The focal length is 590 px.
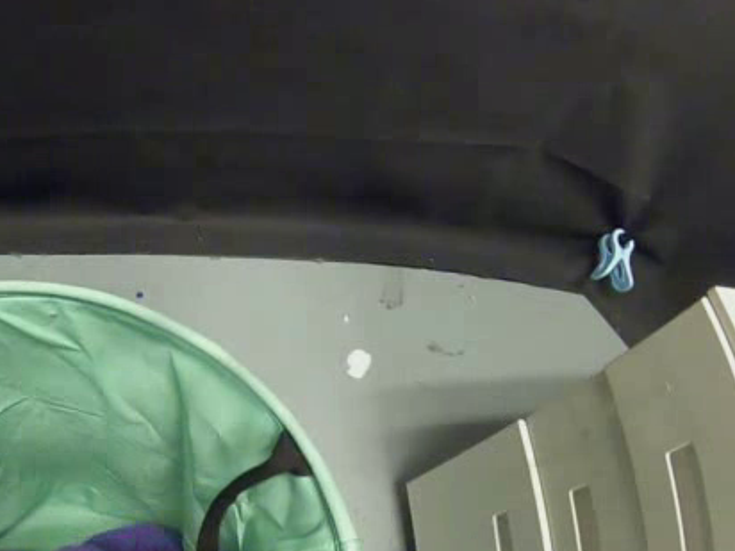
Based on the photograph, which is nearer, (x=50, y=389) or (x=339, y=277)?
(x=50, y=389)

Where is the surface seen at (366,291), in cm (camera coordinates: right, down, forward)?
(-0.2, 3.0, 97.2)

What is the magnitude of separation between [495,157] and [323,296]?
1.246 ft

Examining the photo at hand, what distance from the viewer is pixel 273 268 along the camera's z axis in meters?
0.938

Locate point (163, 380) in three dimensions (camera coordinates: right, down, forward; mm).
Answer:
(-128, 74, 335)

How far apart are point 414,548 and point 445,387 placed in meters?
0.292

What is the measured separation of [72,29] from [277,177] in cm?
36.4

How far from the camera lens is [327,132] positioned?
0.728 m

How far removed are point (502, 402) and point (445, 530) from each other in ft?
1.148

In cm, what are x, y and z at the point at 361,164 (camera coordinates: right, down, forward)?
(0.1, -17.5, 79.5)

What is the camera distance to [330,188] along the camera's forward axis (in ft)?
2.716

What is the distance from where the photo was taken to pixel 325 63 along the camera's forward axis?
0.625 meters

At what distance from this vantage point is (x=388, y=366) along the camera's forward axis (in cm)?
89.0

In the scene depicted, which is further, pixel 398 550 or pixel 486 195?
pixel 486 195

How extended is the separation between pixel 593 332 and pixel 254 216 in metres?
0.728

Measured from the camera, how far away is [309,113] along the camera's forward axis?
0.692 meters

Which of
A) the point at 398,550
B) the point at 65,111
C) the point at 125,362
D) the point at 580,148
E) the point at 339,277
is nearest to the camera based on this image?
the point at 125,362

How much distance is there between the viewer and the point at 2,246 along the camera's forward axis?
766mm

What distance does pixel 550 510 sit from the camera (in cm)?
45.5

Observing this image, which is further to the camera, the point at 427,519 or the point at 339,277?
the point at 339,277

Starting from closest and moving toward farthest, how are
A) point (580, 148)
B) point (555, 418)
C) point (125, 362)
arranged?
1. point (125, 362)
2. point (555, 418)
3. point (580, 148)

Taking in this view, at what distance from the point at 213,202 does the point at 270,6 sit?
36.9 centimetres

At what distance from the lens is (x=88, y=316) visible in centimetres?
29.1
